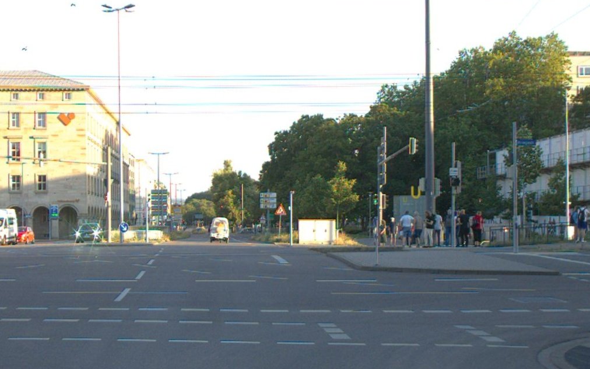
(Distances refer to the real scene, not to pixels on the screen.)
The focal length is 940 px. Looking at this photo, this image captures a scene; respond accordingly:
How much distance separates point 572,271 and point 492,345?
42.9ft

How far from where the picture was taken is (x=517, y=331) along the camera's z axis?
1399 cm

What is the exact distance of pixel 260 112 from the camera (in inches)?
1552

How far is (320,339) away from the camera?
41.5ft

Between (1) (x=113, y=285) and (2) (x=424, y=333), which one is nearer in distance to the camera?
(2) (x=424, y=333)

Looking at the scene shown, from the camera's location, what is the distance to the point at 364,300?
18.0 metres

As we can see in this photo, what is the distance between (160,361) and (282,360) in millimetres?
1397

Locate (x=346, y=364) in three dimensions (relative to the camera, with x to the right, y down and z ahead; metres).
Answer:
(0.58, 1.95, 10.68)

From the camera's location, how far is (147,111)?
38.4 metres

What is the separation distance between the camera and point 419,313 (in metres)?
16.0

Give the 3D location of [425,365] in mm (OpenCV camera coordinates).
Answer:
(1477, 1945, 10706)

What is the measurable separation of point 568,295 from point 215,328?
8.48m

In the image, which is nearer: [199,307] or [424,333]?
[424,333]

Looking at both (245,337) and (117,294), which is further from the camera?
(117,294)

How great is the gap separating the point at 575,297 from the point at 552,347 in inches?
261

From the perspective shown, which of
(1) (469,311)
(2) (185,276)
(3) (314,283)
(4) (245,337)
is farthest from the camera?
(2) (185,276)

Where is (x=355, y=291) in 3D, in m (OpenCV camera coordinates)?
(1.25, 2.14, 19.76)

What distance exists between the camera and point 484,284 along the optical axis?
21364 millimetres

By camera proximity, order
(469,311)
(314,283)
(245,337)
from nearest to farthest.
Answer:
(245,337), (469,311), (314,283)

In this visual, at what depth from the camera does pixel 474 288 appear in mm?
20683

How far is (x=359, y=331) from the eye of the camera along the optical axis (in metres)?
13.6

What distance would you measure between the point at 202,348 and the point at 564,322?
6.58m

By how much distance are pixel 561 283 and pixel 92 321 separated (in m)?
11.8
